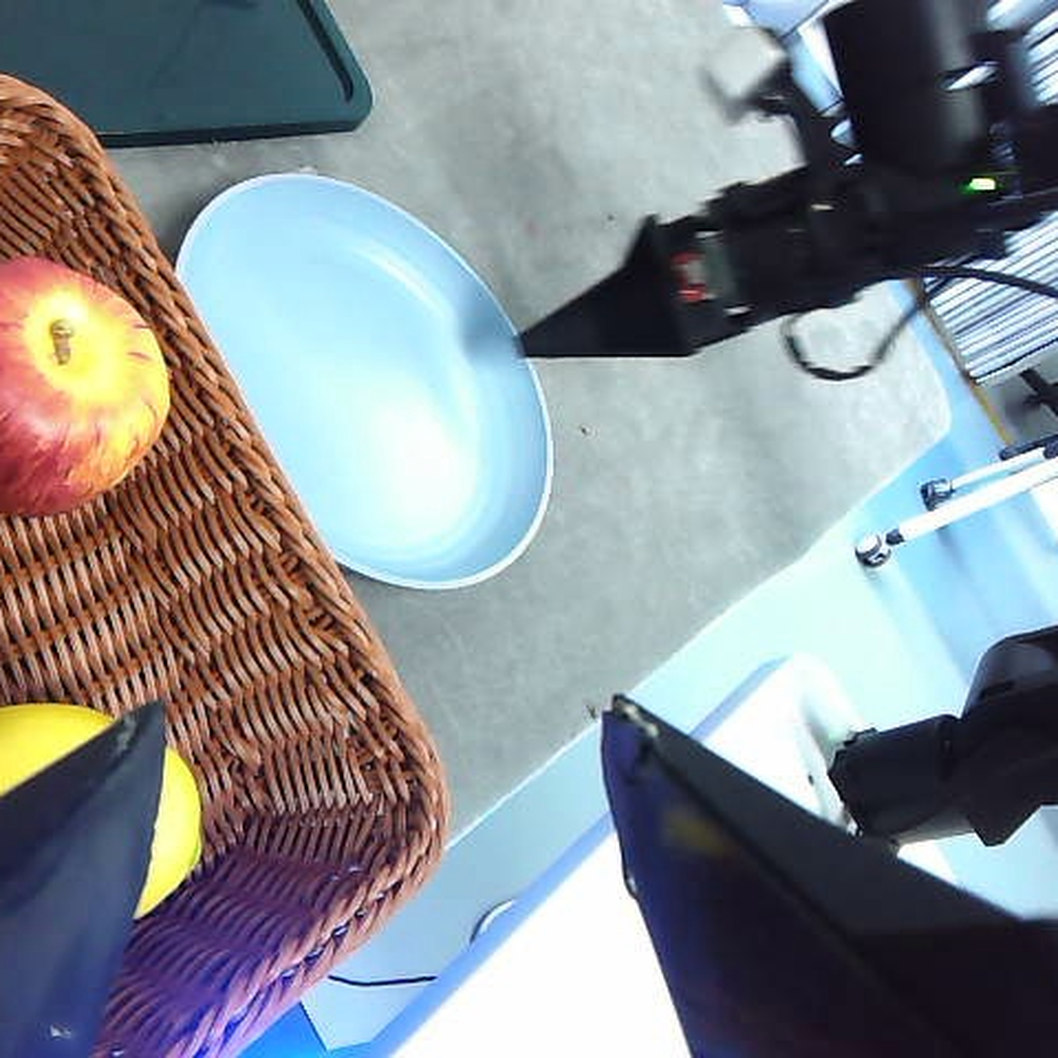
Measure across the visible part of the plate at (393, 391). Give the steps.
Physical span ≈ 20.0 cm
Edge pixels: (278, 175), (493, 573)
Apparent span = √((493 − 278)² + (573 − 175)²) = 452 px
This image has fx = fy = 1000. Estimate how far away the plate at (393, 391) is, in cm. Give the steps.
Distance = focal length × physical span ÷ apparent span = 1000 × 20.0 ÷ 452 = 44.2 cm
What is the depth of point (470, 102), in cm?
61.1
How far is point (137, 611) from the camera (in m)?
0.34
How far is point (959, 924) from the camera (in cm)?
6.6
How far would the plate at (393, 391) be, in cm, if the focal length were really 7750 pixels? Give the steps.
Distance = focal length × physical span ÷ apparent span = 7750 × 20.0 ÷ 452 = 342.9 cm
